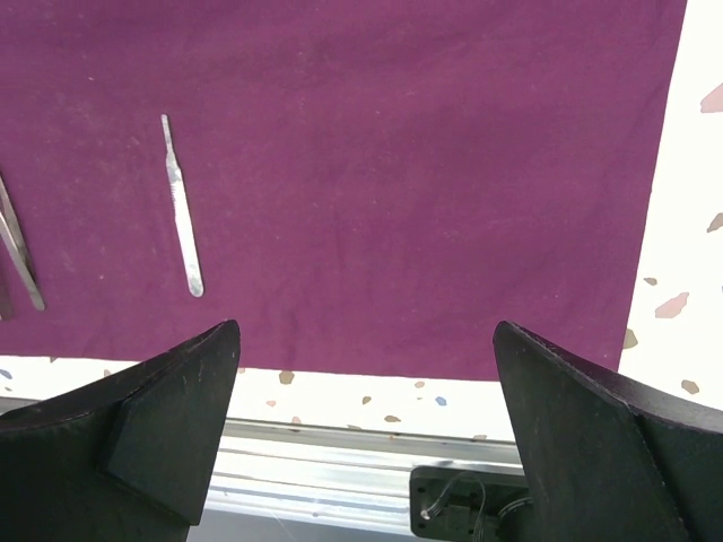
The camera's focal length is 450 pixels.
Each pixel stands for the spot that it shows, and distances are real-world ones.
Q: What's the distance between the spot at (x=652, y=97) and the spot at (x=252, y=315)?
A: ~0.277 m
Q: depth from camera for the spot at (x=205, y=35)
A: ~0.251 m
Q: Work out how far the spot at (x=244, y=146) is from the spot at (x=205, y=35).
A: ~0.064 m
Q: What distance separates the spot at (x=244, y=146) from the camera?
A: ~0.274 m
